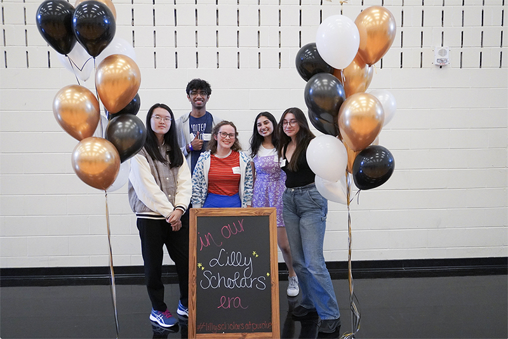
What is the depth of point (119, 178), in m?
2.012
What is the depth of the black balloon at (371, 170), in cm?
174.9
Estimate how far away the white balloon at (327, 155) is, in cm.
189.6
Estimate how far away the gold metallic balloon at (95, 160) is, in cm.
168.1
